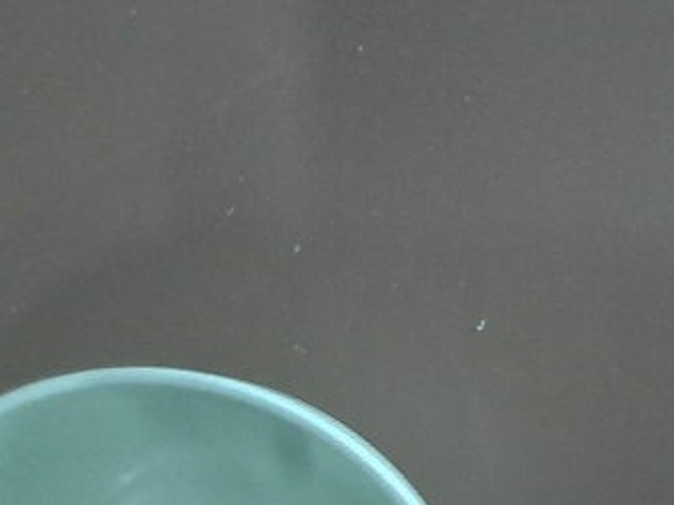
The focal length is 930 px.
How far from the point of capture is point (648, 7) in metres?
0.214

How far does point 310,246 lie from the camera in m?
0.231

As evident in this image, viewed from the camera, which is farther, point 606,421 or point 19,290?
point 19,290

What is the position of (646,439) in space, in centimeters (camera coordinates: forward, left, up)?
(21.5, -7.3, -4.4)

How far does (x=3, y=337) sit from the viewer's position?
248mm

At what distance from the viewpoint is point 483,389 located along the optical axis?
223 mm

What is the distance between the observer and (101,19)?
9.51 inches

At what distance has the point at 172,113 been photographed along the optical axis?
23.8cm

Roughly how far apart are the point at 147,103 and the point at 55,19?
0.033m

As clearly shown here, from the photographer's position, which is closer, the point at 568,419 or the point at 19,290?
the point at 568,419

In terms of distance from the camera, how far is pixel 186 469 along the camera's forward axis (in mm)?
225

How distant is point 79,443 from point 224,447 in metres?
0.032

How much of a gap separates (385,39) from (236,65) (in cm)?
3.8

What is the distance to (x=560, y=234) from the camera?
0.219m

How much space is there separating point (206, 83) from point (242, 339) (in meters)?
0.064

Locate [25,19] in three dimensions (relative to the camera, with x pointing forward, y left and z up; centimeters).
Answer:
(24.6, 7.9, 6.0)

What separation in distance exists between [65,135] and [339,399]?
96mm

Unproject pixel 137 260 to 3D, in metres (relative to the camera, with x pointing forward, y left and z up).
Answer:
(0.240, 0.049, -0.002)

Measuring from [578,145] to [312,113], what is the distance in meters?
0.066

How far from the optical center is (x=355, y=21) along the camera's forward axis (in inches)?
8.99

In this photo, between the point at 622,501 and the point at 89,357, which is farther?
the point at 89,357
